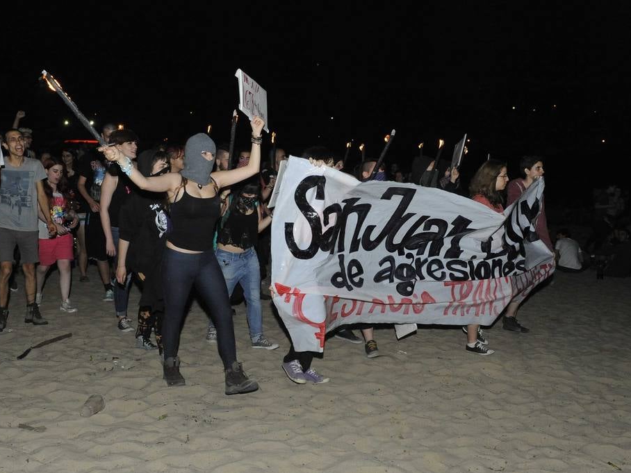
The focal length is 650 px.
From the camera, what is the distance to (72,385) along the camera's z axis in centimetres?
531

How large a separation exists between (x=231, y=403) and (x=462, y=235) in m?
2.77

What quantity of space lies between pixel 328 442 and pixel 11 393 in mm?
2511

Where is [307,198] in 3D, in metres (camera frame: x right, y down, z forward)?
(-0.07, -0.32, 5.49)

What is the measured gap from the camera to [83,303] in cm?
802

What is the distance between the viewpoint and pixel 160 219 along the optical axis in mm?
5704

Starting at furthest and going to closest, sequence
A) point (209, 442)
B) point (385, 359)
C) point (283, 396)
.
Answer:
point (385, 359), point (283, 396), point (209, 442)

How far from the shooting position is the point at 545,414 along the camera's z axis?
5180mm

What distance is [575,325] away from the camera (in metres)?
8.20

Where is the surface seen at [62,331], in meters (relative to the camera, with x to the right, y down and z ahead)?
(-2.63, 0.99, 6.77)

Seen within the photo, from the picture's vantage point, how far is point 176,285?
4.95m

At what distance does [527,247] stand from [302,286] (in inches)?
112

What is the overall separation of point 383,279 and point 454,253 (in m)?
0.79

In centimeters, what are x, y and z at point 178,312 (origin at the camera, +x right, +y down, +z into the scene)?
(-107, 60, 512)

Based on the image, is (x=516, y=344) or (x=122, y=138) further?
(x=516, y=344)

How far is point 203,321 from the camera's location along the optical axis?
750 centimetres

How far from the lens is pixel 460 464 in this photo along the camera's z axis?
4270 mm

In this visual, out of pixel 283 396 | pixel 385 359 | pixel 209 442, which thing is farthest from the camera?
pixel 385 359

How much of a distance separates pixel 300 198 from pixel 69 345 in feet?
9.10

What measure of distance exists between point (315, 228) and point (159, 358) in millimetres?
1934

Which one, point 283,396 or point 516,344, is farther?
point 516,344

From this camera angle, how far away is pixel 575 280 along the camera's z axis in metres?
11.4
